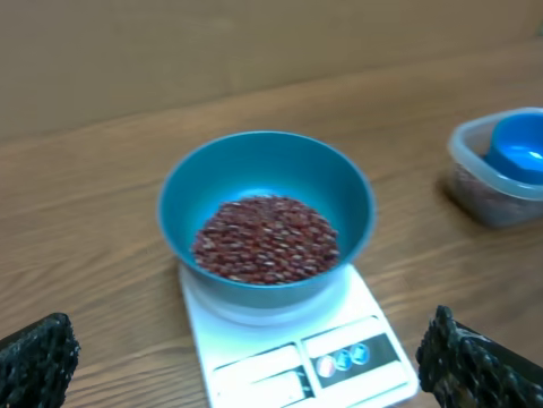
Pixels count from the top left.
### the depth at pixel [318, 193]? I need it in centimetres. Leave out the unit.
35.7

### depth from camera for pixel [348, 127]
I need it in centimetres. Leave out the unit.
54.2

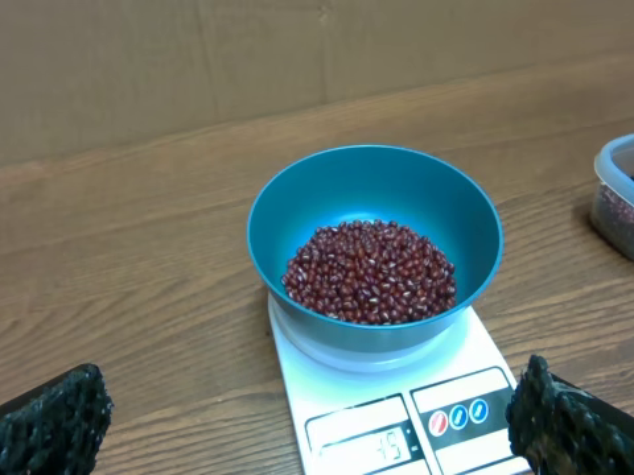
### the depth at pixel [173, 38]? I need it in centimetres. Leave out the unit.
49.8

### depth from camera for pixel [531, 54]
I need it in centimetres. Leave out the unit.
64.5

